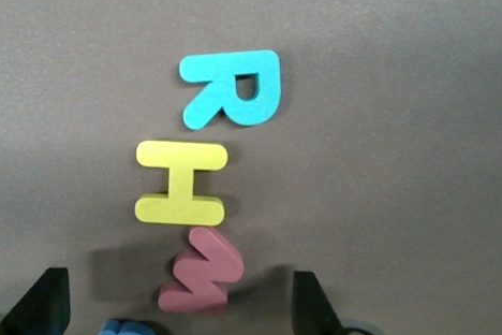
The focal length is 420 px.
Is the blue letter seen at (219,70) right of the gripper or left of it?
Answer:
right
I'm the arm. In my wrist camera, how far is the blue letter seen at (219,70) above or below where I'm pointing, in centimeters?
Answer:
8.6 centimetres up
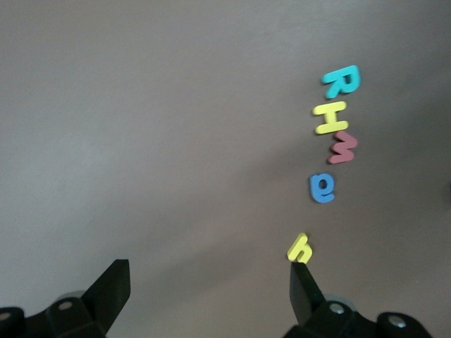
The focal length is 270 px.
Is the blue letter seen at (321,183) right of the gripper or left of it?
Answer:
right
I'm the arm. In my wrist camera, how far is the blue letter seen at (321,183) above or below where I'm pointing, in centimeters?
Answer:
3.7 centimetres up
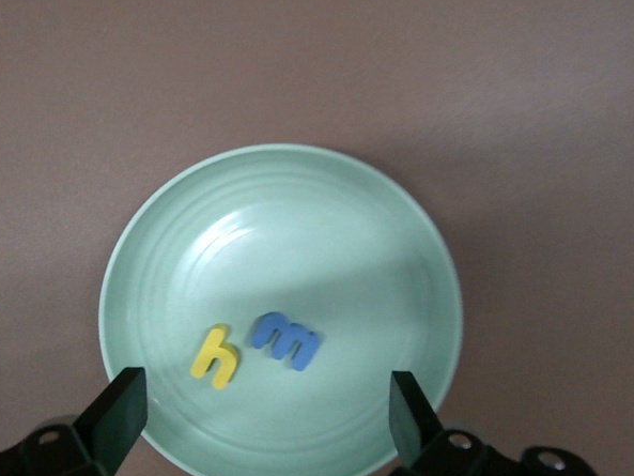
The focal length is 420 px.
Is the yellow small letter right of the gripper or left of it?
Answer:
left
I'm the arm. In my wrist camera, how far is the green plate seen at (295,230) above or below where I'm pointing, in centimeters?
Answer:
5.7 centimetres up
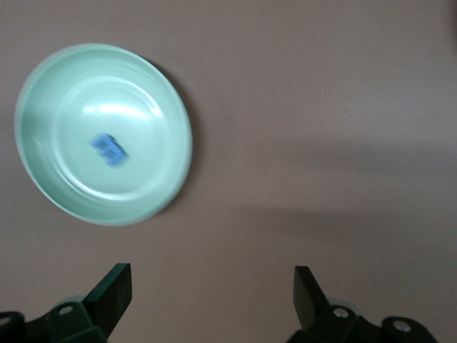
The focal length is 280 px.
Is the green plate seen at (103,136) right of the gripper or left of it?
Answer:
left
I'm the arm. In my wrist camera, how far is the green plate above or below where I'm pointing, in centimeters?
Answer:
9.3 centimetres up
